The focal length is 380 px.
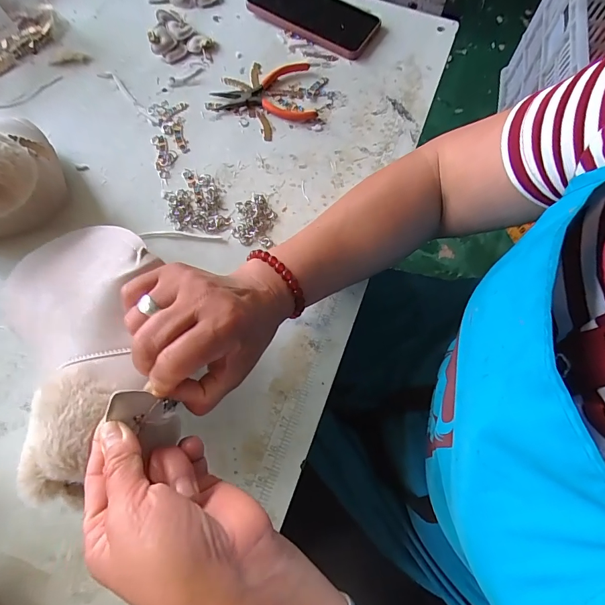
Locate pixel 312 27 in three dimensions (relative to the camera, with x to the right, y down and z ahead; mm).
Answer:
(13, -356, 497)

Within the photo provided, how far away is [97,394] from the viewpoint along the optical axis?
232 mm

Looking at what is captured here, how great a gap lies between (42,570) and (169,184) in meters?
0.36

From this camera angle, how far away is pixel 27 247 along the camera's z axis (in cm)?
38.7

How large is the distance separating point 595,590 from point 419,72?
513 mm

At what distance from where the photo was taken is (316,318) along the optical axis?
36.6cm

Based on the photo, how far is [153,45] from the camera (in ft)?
1.55

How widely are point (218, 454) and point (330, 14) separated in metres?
0.55

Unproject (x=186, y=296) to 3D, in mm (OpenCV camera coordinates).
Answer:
(-70, -3, 230)

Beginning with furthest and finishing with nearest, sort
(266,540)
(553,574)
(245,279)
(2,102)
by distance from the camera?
(2,102), (245,279), (266,540), (553,574)

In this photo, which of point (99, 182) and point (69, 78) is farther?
point (69, 78)

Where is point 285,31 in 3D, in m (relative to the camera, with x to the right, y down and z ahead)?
(-0.022, -0.351, 0.497)

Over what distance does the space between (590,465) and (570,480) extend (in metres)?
0.01

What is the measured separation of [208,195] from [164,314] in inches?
8.70

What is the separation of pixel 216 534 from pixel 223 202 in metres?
0.32

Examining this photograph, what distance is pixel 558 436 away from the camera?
0.491 ft

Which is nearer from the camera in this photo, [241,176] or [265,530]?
[265,530]

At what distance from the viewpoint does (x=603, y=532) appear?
0.14 m

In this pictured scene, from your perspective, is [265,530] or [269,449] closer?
[265,530]

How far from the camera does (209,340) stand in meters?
0.22

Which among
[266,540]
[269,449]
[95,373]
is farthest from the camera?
[269,449]

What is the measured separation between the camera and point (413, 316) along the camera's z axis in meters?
0.49

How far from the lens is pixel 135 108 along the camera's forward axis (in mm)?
448
